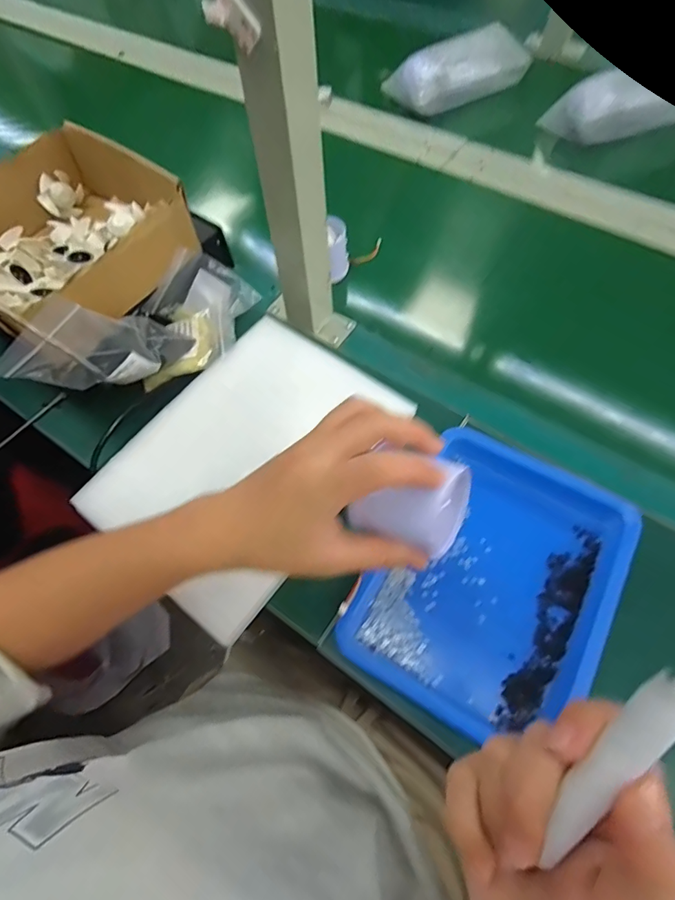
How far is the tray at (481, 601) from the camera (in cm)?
36.5
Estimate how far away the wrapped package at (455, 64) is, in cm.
70.2
